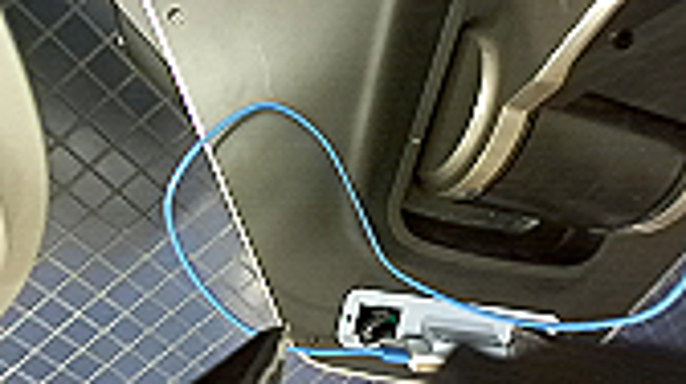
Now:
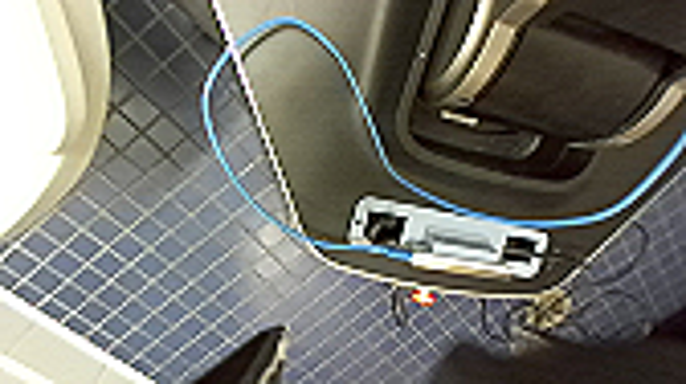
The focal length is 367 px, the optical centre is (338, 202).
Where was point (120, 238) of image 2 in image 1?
[93, 303]
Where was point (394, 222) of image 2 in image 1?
[389, 317]
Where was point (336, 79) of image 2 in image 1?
[321, 165]
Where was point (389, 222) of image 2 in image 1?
[385, 318]
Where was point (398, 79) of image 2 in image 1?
[389, 165]
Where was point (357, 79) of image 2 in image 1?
[343, 163]
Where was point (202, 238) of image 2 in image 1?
[182, 300]
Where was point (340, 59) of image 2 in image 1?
[324, 143]
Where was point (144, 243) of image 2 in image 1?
[120, 306]
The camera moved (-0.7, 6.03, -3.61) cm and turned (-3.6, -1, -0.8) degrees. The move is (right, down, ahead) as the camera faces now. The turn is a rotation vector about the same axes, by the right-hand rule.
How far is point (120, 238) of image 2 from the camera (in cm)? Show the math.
Same point in image 1: (93, 303)
Lens distortion: small
With the camera's turn undone = (93, 303) rotated by (3.6, 1, 0.8) degrees = (104, 274)
Disparity in y = 274 - 238 = 36 px
Pixels from centre = 274 - 202 = 72 px
Depth = (focal length · move down - pixels from centre · move ahead) / disparity = (367 · 6.03 - 72 · (-3.61)) / 36 = (2213.01 - (-259.92)) / 36 = 2472.93 / 36 = 68.7 cm
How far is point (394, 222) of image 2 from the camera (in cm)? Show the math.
Same point in image 1: (389, 317)
Lens distortion: small
With the camera's turn undone = (389, 317) rotated by (3.6, 1, 0.8) degrees = (393, 293)
Disparity in y = 293 - 222 = 71 px
Pixels from centre = 293 - 202 = 91 px
Depth = (focal length · move down - pixels from centre · move ahead) / disparity = (367 · 6.03 - 91 · (-3.61)) / 71 = (2213.01 - (-328.51)) / 71 = 2541.52 / 71 = 35.8 cm
